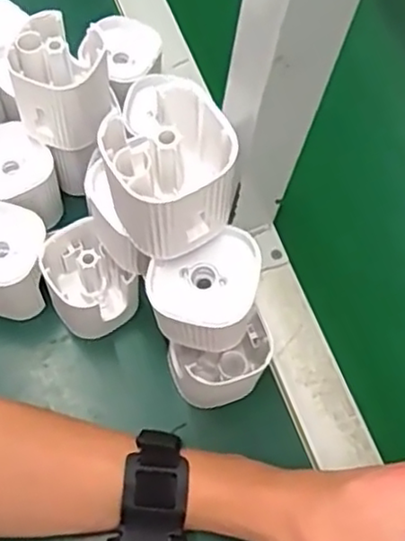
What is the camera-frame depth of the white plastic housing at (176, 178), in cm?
31.2
